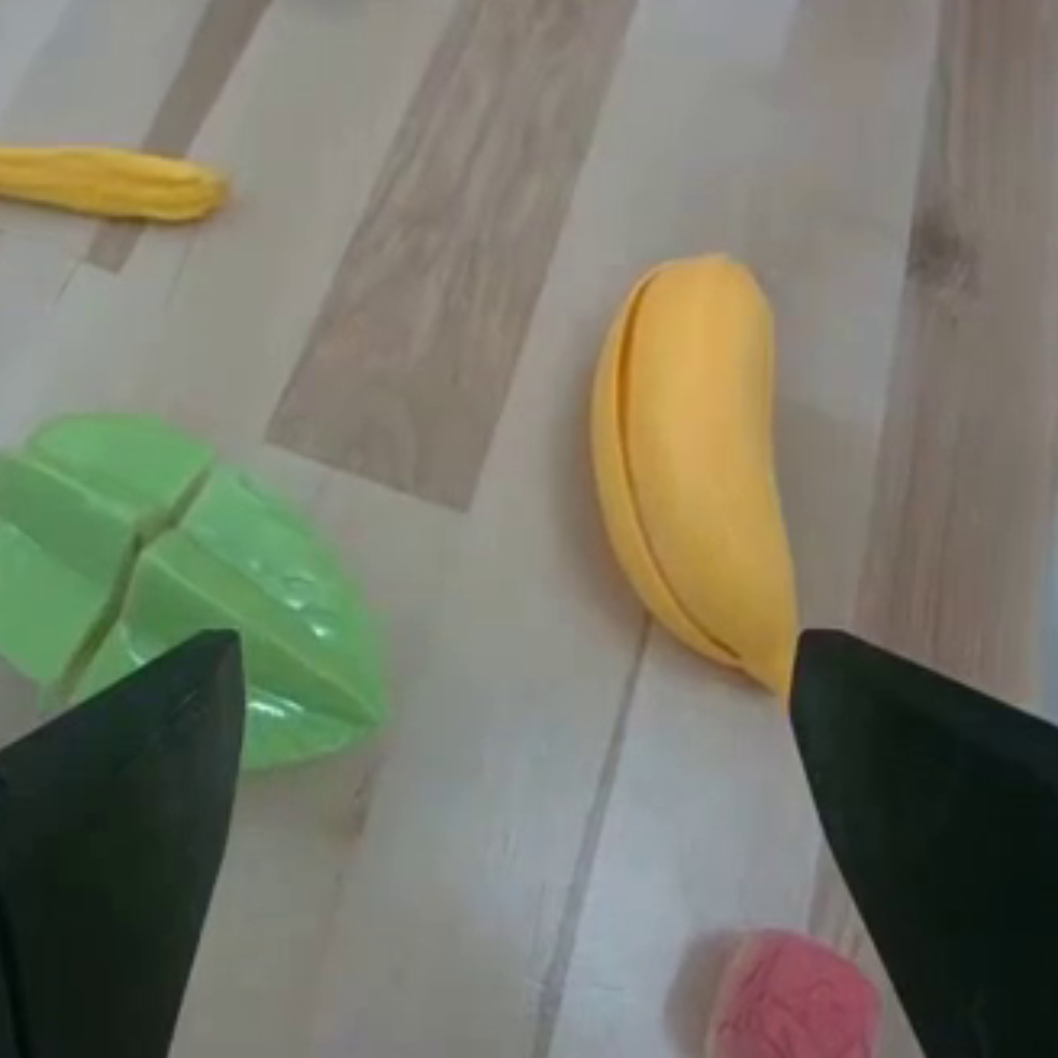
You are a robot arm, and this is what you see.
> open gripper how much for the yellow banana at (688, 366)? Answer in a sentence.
The yellow banana at (688, 366) measures 34 mm across.
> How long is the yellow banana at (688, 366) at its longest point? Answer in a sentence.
Based on the photo, the length of the yellow banana at (688, 366) is estimated at 83 mm.
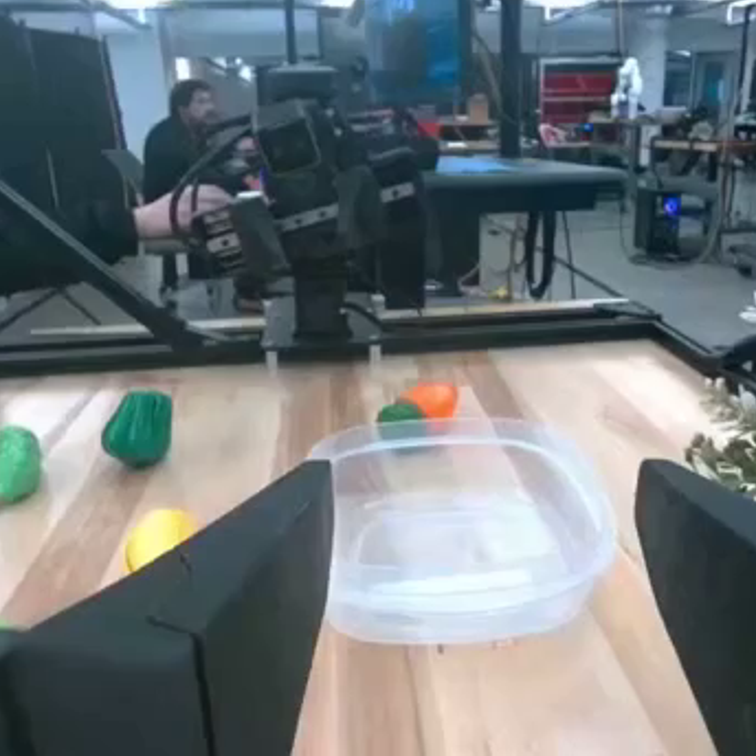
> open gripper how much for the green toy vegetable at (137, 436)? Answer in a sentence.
The green toy vegetable at (137, 436) measures 46 mm across.
